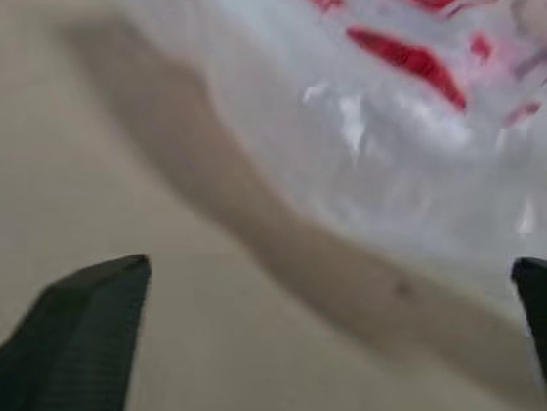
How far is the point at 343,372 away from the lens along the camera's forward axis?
0.152 meters

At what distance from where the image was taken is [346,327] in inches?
6.48

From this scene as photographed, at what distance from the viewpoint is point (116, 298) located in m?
0.080

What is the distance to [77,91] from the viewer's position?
0.794 feet

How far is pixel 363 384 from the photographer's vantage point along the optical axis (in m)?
0.150

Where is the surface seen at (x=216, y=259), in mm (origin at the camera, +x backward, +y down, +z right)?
(-176, 19, -20)

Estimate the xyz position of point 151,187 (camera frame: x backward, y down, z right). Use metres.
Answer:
(-0.198, -0.007, -0.047)

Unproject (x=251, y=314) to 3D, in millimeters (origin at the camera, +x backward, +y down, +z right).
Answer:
(-161, 34, -7)

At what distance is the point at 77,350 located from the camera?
0.066 meters

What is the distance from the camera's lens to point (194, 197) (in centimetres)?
19.7

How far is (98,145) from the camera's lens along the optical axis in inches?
8.44

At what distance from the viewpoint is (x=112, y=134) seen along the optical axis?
0.221 meters
